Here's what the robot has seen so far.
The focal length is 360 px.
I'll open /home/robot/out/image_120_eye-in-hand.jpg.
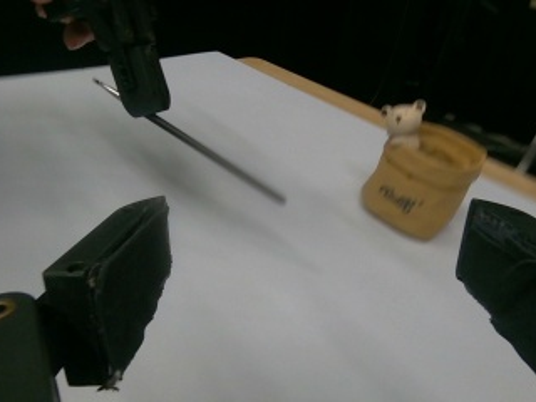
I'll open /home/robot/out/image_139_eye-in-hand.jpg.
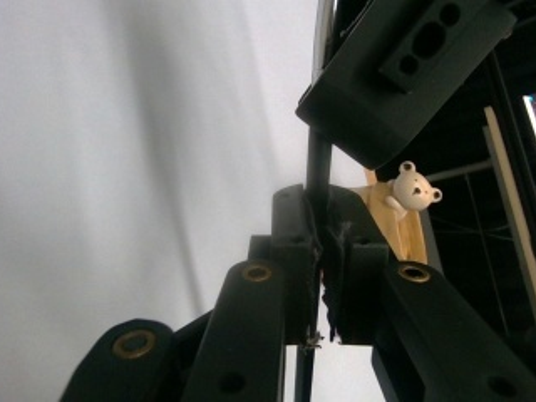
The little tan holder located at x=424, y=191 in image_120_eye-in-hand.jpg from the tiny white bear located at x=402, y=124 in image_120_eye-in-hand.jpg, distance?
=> about 5.5 cm
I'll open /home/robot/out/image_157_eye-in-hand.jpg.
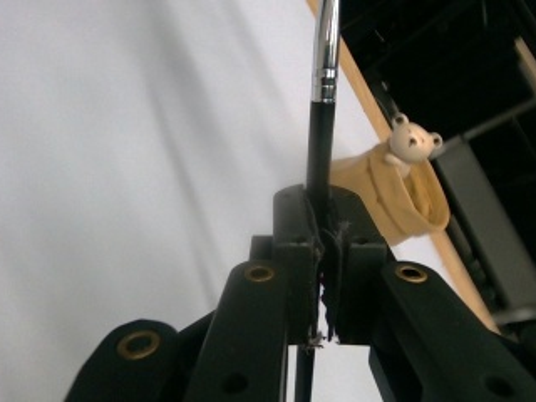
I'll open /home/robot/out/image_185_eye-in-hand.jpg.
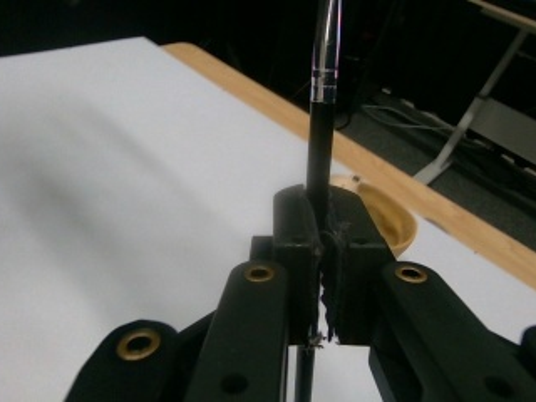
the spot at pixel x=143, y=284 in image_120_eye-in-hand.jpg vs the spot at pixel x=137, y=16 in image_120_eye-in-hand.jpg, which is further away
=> the spot at pixel x=137, y=16 in image_120_eye-in-hand.jpg
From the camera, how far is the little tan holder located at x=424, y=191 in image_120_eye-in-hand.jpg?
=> about 28.3 cm
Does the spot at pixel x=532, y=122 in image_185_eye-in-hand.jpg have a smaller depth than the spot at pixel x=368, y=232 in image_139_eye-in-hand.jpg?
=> no
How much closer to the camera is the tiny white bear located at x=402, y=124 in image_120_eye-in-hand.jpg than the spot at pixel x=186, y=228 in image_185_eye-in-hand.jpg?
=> 6.2 cm
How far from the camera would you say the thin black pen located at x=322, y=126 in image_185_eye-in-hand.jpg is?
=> about 9.3 cm
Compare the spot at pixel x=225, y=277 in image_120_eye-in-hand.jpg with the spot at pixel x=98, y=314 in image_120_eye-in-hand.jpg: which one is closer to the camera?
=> the spot at pixel x=98, y=314 in image_120_eye-in-hand.jpg
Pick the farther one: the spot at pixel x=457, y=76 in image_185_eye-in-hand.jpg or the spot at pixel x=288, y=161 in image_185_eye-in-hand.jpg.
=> the spot at pixel x=457, y=76 in image_185_eye-in-hand.jpg
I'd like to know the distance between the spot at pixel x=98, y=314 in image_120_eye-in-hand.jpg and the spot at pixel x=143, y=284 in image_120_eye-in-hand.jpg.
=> about 1.7 cm
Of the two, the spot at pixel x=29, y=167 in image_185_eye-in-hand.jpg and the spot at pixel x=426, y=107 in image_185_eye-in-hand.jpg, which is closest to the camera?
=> the spot at pixel x=29, y=167 in image_185_eye-in-hand.jpg
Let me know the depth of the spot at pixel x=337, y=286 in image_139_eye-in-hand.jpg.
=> about 8.0 cm
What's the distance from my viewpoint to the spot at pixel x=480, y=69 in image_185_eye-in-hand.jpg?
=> about 187.6 cm
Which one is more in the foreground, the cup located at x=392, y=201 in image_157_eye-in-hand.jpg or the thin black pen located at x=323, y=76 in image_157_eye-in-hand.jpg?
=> the thin black pen
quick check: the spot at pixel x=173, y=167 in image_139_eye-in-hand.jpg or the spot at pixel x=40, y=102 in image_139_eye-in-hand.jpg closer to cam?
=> the spot at pixel x=40, y=102 in image_139_eye-in-hand.jpg
